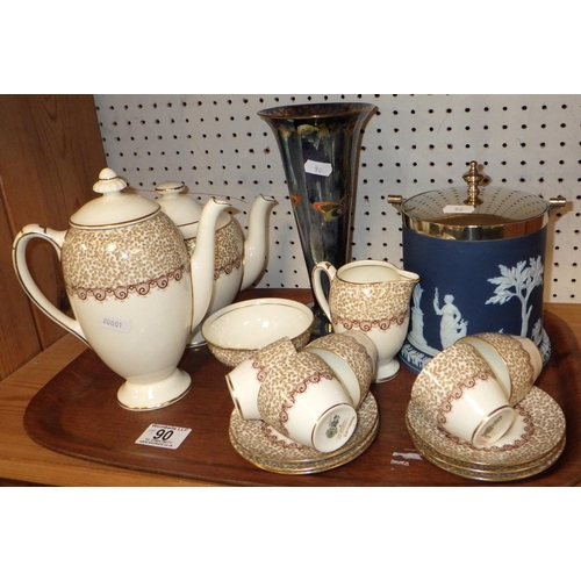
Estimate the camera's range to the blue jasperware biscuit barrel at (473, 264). Looks like 29.5 in.
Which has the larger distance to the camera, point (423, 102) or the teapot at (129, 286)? Point (423, 102) is deeper.
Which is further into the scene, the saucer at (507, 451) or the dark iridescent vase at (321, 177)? It's the dark iridescent vase.
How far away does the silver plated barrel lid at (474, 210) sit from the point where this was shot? The camera is 30.0 in from the silver plated barrel lid at (474, 210).
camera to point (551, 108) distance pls 33.3 in.
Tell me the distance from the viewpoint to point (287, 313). Estimated at 34.8 in.
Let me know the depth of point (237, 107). It's about 36.2 in away.
